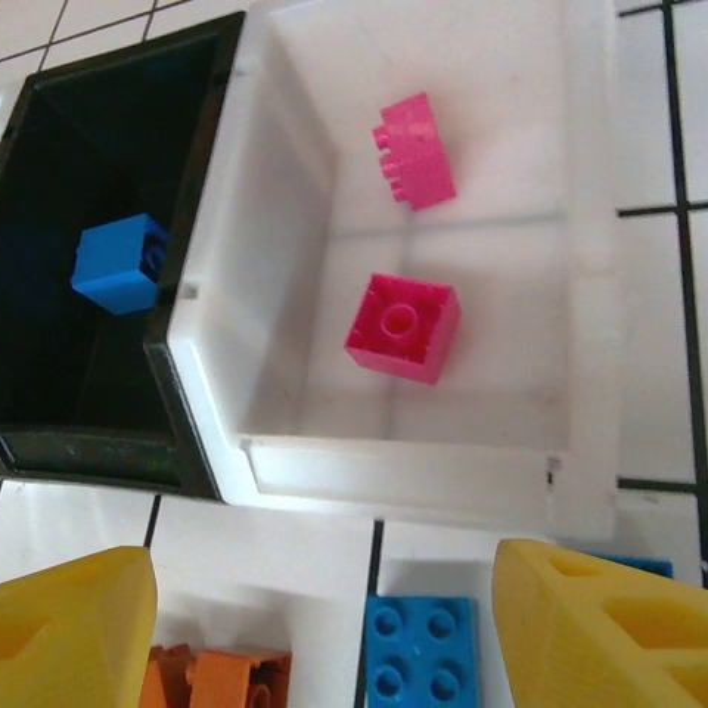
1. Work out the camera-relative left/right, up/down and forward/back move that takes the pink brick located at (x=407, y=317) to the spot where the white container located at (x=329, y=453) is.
Left by 0.029m, down by 0.043m, back by 0.030m.
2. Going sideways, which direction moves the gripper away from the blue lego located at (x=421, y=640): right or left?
Left.
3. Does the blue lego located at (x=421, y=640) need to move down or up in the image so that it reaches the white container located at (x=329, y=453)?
Up.
